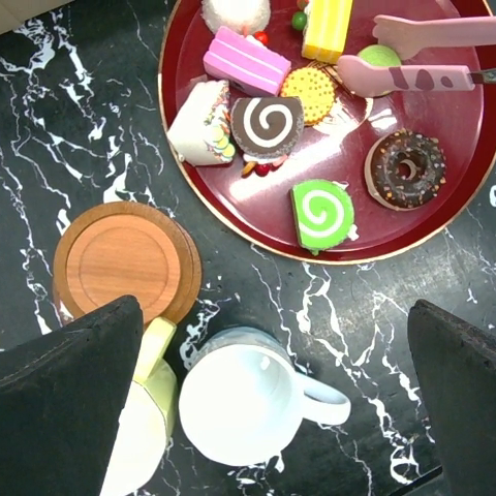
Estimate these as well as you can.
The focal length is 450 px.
Distance of the yellow cake slice at (326, 38) from the gripper fingertips?
A) 60 cm
B) 30 cm
B

Teleop check — nudging the hand 10 cm forward, would it still be short of the chocolate donut at (402, 190)?
A) Yes
B) No
A

tcp to the white mug at (247, 400) along the approach axis, how far
A) 6 cm
B) 4 cm
B

Sideways move to line up with the white mug at (247, 400), please.
A) right: 2 cm
B) left: 2 cm
B

Estimate the left/right move needed to align the gripper with the chocolate donut at (402, 190).
A) right: 10 cm
B) left: 10 cm
A

